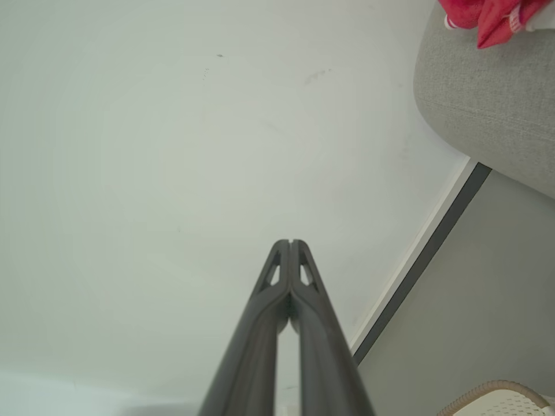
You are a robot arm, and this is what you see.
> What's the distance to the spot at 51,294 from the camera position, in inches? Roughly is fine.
27 in.
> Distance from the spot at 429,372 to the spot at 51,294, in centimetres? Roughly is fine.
94 cm.
